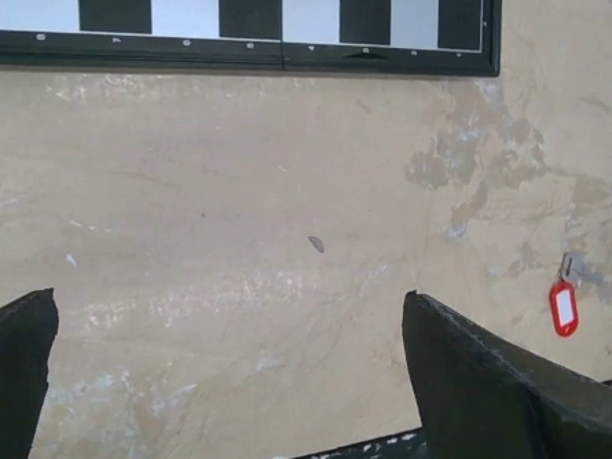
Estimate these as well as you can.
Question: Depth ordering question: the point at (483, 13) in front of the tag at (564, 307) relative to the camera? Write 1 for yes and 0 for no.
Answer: 1

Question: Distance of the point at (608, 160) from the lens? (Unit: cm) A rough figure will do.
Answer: I'd say 49 cm.

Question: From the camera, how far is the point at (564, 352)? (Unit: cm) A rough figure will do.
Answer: 50 cm, roughly.

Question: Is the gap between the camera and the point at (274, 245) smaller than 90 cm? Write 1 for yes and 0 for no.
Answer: 1

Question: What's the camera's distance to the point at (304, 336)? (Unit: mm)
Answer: Around 380 mm.

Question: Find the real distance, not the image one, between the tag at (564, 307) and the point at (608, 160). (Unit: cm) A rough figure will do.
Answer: Looks like 12 cm.

